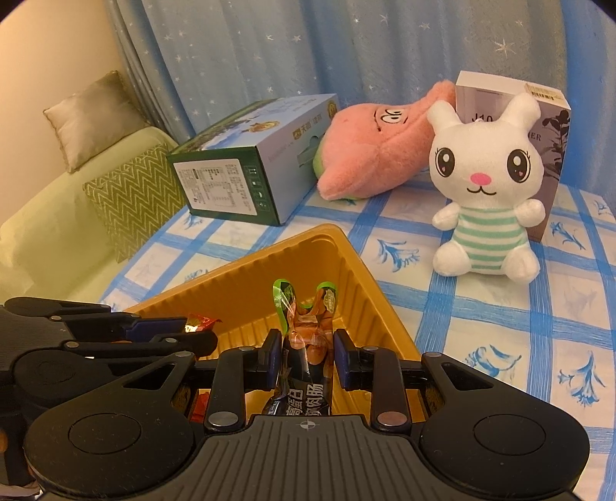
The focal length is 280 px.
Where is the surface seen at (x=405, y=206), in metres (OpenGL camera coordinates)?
(0.140, 0.087, -0.392)

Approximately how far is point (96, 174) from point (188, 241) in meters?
0.894

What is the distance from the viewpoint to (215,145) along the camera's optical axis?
365mm

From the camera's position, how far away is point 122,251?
39.88 inches

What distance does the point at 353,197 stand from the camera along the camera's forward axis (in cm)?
39.2

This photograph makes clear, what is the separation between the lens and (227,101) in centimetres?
87.9

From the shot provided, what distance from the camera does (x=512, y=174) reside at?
19.6 centimetres

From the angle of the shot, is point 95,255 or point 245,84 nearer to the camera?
point 245,84

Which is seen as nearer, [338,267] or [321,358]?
[321,358]

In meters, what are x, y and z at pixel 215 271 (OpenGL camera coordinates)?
(-0.090, -0.004, -0.271)

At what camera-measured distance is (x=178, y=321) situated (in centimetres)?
20.5

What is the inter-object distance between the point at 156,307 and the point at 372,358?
0.246 meters

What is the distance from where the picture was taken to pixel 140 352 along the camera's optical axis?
0.126m

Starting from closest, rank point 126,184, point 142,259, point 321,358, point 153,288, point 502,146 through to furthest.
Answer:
1. point 321,358
2. point 502,146
3. point 153,288
4. point 142,259
5. point 126,184

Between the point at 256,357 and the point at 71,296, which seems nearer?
the point at 256,357

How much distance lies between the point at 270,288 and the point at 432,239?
0.669ft

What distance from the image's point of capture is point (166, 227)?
492mm

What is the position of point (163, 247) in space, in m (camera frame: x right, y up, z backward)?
(-0.246, 0.033, -0.448)

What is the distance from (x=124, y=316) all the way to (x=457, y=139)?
0.314 m

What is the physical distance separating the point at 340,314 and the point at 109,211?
1.052 metres

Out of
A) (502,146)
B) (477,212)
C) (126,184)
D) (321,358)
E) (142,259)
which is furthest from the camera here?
(126,184)

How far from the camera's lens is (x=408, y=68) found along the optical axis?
0.453m

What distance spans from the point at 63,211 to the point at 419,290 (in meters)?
1.278
